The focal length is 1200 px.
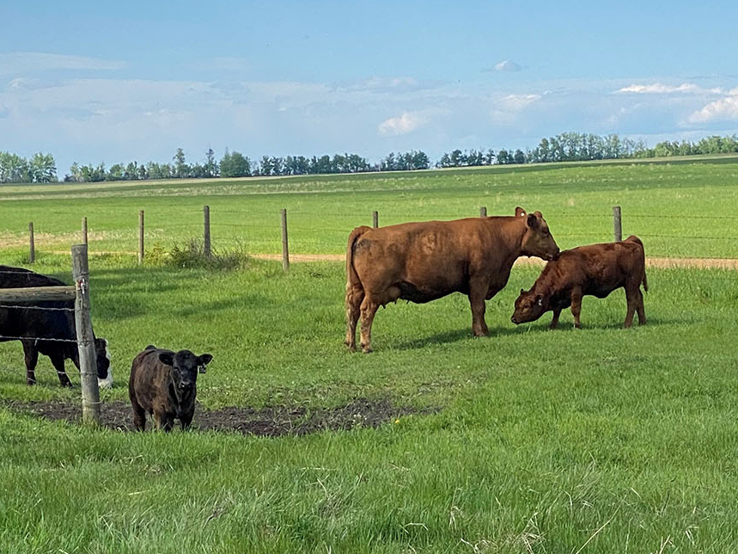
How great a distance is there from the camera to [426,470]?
24.6 feet

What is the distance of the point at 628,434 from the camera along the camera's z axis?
392 inches

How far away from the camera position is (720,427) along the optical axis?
10.2 m

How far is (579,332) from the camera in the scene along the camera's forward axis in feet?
61.3

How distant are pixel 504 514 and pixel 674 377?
24.1ft

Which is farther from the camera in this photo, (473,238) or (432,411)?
(473,238)

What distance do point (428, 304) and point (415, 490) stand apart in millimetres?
16153

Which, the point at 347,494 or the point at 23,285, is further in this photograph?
the point at 23,285

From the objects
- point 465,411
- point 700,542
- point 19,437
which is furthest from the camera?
point 465,411

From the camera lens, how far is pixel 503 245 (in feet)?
65.3

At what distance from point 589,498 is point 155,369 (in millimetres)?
5993

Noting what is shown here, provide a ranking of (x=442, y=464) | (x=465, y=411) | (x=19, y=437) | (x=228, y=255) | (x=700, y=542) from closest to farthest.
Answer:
(x=700, y=542) → (x=442, y=464) → (x=19, y=437) → (x=465, y=411) → (x=228, y=255)

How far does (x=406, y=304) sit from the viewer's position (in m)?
23.3

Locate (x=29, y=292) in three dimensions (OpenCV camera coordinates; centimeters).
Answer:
(-329, 14, 1152)

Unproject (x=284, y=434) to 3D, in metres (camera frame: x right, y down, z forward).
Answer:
(-0.79, 1.49, 11.29)

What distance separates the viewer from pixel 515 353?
16319mm

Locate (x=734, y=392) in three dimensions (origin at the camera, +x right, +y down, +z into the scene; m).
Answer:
(3.62, 1.15, 12.10)

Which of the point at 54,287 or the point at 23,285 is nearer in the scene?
the point at 54,287

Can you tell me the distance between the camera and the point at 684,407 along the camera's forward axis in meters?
11.3

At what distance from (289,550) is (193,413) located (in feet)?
22.0

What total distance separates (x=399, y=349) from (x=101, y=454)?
30.7ft

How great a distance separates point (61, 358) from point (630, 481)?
10.4m

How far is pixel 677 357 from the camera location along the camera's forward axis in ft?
49.0
